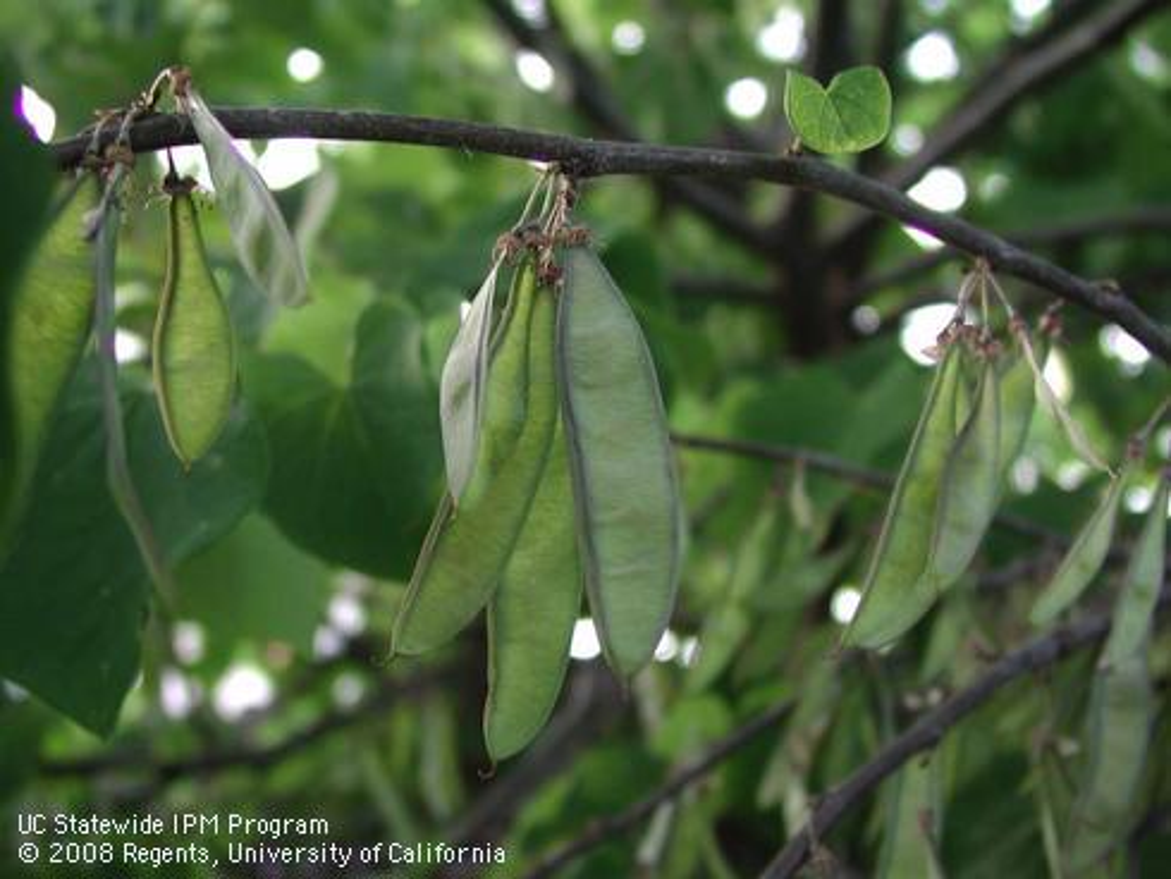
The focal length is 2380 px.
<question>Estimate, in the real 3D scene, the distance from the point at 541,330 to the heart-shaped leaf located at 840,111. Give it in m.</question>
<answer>0.068 m</answer>
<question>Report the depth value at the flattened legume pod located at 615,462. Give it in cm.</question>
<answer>41.0 cm</answer>
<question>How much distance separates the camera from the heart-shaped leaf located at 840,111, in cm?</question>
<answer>43.0 cm</answer>
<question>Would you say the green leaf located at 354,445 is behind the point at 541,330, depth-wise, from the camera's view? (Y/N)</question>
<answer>Y</answer>
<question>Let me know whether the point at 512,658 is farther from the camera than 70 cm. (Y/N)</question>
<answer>N</answer>
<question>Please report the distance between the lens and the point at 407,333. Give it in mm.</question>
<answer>553 mm</answer>
